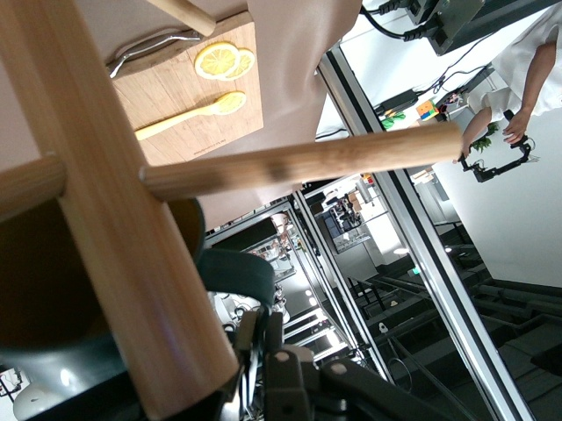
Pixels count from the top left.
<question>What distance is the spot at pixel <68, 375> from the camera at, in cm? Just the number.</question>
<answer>10.6</answer>
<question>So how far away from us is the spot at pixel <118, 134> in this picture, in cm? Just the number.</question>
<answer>9.1</answer>
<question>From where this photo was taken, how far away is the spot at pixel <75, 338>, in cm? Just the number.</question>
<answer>10.3</answer>
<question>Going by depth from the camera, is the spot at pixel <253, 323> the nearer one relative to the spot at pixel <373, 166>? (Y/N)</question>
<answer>N</answer>
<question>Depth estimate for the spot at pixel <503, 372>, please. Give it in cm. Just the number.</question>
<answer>49.7</answer>
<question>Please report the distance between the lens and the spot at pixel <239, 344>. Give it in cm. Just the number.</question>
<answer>12.9</answer>
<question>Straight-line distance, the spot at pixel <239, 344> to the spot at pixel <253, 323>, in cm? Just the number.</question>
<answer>1.9</answer>
